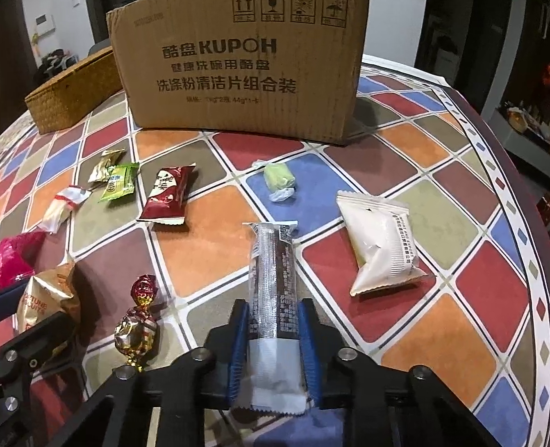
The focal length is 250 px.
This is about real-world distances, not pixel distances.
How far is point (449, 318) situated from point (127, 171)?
260mm

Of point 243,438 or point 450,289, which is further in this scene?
point 450,289

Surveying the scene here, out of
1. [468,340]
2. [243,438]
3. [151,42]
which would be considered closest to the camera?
[243,438]

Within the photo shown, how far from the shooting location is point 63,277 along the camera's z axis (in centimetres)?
9.6

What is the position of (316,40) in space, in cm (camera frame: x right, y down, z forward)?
(2.9, -13.0, 14.3)

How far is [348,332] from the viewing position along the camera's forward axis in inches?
4.63

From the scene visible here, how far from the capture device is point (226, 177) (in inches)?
7.56

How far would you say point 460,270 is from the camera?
5.39 inches

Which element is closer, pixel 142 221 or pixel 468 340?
pixel 468 340

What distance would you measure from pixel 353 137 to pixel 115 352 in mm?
257

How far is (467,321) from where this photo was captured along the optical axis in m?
0.114

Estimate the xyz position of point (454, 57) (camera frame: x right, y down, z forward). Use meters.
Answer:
(2.220, -2.106, 2.022)

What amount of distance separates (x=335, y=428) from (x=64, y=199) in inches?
10.45

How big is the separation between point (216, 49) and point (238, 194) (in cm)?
12.2

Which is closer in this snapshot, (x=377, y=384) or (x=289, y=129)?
(x=377, y=384)

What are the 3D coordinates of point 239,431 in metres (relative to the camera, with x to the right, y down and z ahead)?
(-0.016, 0.096, 0.087)

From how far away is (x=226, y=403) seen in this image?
0.061 meters

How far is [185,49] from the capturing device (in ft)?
0.543

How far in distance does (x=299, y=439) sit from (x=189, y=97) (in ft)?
0.868

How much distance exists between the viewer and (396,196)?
0.179m

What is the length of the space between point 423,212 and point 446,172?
0.077m

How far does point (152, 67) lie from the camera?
0.598 ft

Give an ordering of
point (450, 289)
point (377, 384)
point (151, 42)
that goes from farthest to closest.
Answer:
point (151, 42) > point (450, 289) > point (377, 384)
